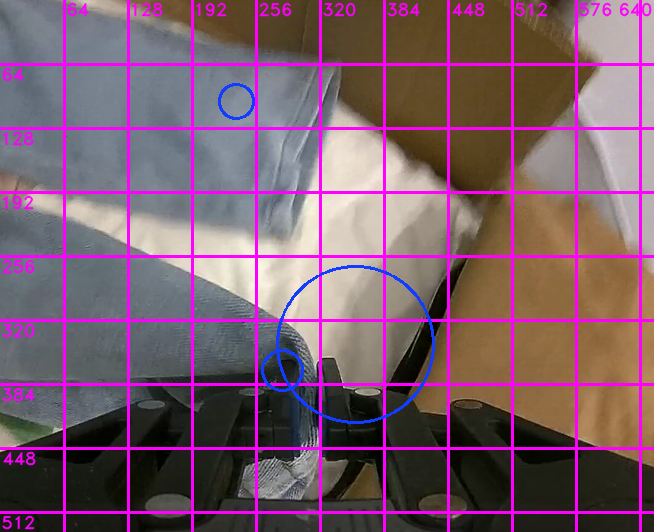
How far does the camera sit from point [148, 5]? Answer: 18.0 in
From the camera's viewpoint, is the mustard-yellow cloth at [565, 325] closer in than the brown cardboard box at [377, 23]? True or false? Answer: True
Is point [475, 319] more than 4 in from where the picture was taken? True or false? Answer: True
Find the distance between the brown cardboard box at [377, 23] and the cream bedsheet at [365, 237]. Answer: 6.8 in
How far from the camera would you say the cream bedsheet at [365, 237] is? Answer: 14.3 in
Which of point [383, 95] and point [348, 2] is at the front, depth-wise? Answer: Point [348, 2]
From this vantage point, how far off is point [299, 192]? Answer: 14.0 in
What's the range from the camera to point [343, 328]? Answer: 12.8 in
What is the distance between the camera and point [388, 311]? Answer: 13.3 in
